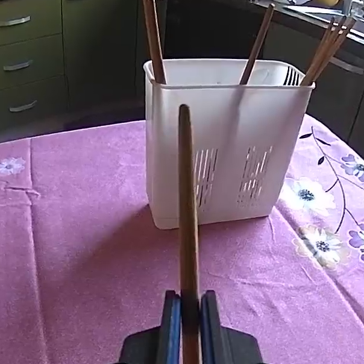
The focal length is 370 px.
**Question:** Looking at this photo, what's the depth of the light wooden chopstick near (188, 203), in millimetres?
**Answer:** Approx. 140 mm.

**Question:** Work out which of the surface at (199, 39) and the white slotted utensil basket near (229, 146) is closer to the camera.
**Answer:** The white slotted utensil basket near (229, 146).

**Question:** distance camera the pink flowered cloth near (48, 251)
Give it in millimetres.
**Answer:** Approx. 339 mm.

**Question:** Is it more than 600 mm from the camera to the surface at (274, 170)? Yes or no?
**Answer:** No.

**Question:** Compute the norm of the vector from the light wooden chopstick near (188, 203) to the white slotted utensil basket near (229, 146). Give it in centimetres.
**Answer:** Approx. 19.3 cm.

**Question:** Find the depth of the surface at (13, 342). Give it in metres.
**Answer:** Approx. 0.259 m.

